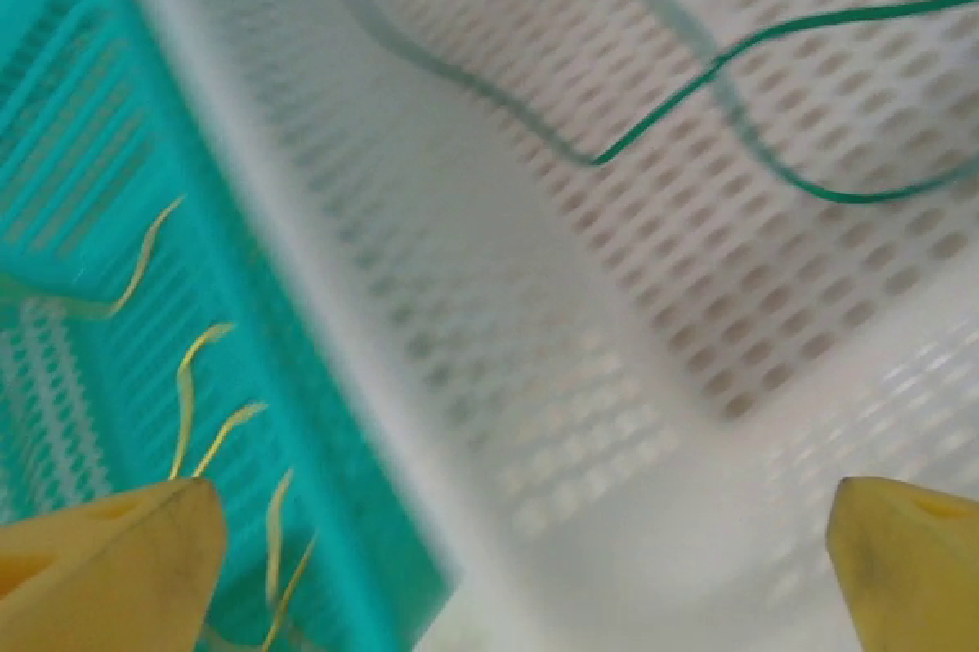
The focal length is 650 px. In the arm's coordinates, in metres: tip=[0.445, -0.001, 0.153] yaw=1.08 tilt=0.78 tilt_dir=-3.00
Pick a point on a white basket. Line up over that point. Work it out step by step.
White basket: at (670, 427)
Where the gripper would land: (736, 427)
Gap right in the picture: about -0.017 m
Gap up in the picture: about 0.001 m
Picture right, in the arm's axes = (cos(yaw), sin(yaw)) = (cos(1.08), sin(1.08)) = (0.471, 0.882)
Picture up, in the arm's axes = (-sin(yaw), cos(yaw)) = (-0.882, 0.471)
Move = gap right * picture right + gap up * picture up = -0.017 * (0.471, 0.882) + 0.001 * (-0.882, 0.471) = (-0.009, -0.015) m
New position = tip + move = (0.445, -0.001) + (-0.009, -0.015) = (0.436, -0.016) m
Length of the move = sqrt((-0.009)^2 + (-0.015)^2) = 0.017 m
Lined up to begin with (within 0.02 m)? 0.017 < 0.02, so yes
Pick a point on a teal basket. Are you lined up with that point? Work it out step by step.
Teal basket: at (103, 146)
Where the gripper would land: (736, 427)
Gap right in the picture: about -0.323 m
Gap up in the picture: about 0.142 m
Picture right, in the arm's axes = (cos(yaw), sin(yaw)) = (cos(1.08), sin(1.08)) = (0.471, 0.882)
Picture up, in the arm's axes = (-sin(yaw), cos(yaw)) = (-0.882, 0.471)
Move = gap right * picture right + gap up * picture up = -0.323 * (0.471, 0.882) + 0.142 * (-0.882, 0.471) = (-0.277, -0.218) m
New position = tip + move = (0.445, -0.001) + (-0.277, -0.218) = (0.168, -0.219) m
Length of the move = sqrt((-0.277)^2 + (-0.218)^2) = 0.352 m
Lined up (within 0.02 m)? 0.352 >= 0.02, so no
